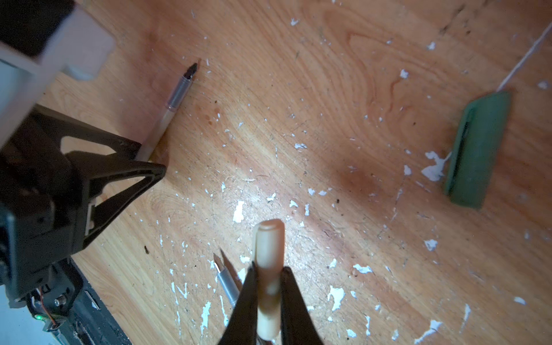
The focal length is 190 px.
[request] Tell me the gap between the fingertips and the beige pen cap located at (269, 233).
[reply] That's about 27 millimeters.
